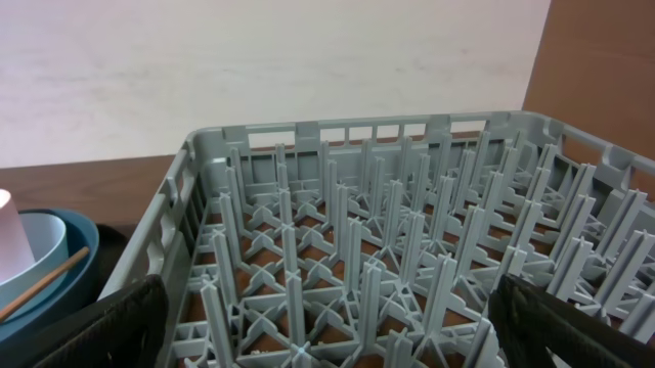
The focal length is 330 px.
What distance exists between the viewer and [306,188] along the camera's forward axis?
1.471 ft

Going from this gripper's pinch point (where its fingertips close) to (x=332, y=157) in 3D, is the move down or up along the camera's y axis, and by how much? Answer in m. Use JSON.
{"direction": "up", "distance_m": 0.067}

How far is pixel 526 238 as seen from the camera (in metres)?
0.342

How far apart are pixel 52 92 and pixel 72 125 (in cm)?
5.4

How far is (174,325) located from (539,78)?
0.690 m

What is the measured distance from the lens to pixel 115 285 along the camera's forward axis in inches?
7.61

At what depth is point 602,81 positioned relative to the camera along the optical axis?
0.486m

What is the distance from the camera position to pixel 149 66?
510 millimetres

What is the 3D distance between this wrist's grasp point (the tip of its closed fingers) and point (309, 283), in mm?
215

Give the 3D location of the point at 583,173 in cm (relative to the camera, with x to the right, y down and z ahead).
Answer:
(29.2, -1.0, 37.0)

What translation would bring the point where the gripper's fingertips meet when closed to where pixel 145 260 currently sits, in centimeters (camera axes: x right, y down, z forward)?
(-12.8, 2.1, 14.1)

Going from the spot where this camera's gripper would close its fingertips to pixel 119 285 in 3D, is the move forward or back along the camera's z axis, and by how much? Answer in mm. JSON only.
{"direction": "forward", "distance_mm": 100}

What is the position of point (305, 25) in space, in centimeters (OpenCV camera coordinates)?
(-3.0, -24.8, 52.0)

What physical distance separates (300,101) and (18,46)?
0.410 metres

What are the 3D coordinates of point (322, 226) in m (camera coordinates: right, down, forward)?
(-0.002, 0.050, 0.380)

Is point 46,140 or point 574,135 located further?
point 46,140

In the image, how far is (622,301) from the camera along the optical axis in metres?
0.291

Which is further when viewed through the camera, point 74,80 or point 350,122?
point 74,80

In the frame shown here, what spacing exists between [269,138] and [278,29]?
0.183 m

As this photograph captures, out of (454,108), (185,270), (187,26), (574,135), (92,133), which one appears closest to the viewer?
(185,270)

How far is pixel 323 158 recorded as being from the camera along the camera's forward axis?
42.9 cm

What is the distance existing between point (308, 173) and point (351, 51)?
9.42 inches

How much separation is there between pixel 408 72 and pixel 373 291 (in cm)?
46.0

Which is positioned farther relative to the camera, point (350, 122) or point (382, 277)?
point (350, 122)

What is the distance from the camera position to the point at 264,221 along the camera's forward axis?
40.2 cm

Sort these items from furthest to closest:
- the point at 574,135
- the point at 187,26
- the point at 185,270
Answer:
1. the point at 187,26
2. the point at 574,135
3. the point at 185,270

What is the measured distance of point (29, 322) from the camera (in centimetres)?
24.7
